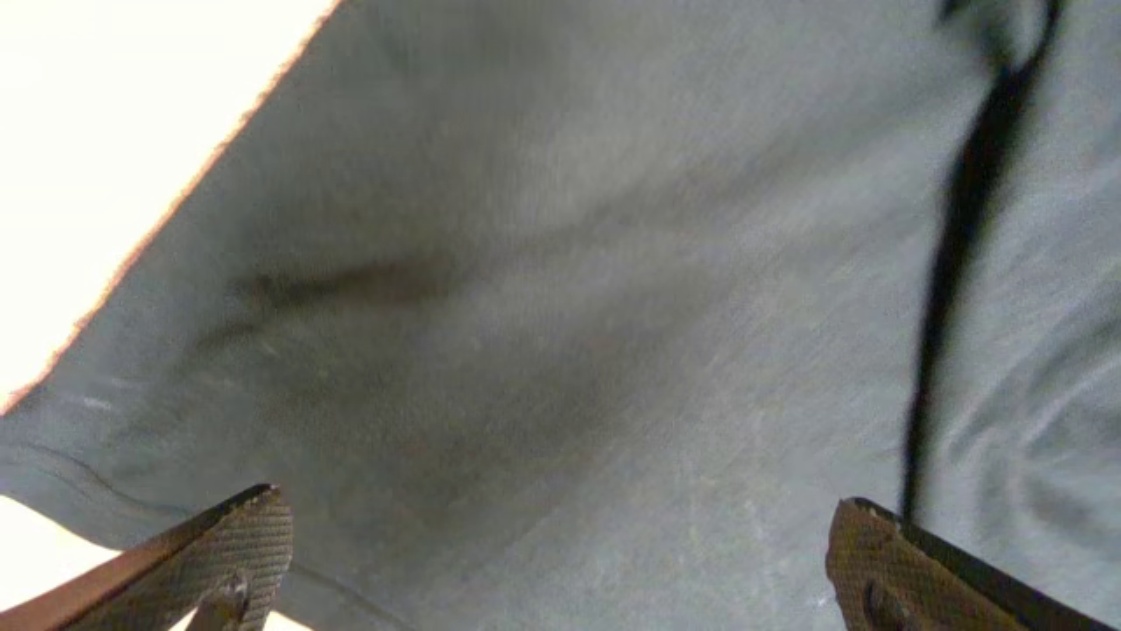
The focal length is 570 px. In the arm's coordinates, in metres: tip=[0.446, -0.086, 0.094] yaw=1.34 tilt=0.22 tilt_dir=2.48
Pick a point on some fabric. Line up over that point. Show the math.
Fabric: pixel (515, 307)
Going straight down, the gripper lands at: (532, 345)
Gap right in the image ≈ -0.006 m
Gap up in the image ≈ 0.013 m
Image right, in the arm's axes = (cos(yaw), sin(yaw)) = (cos(1.34), sin(1.34)) = (0.229, 0.973)
Image up, in the arm's axes = (-sin(yaw), cos(yaw)) = (-0.973, 0.229)
Move = gap right * image right + gap up * image up = -0.006 * (0.229, 0.973) + 0.013 * (-0.973, 0.229) = (-0.014, -0.003) m
Goal = tip + move = (0.446, -0.086) + (-0.014, -0.003) = (0.432, -0.089) m
Length of the move = sqrt((-0.014)^2 + (-0.003)^2) = 0.014 m
Lined up before moving (within 0.02 m)? 0.014 < 0.02, so yes
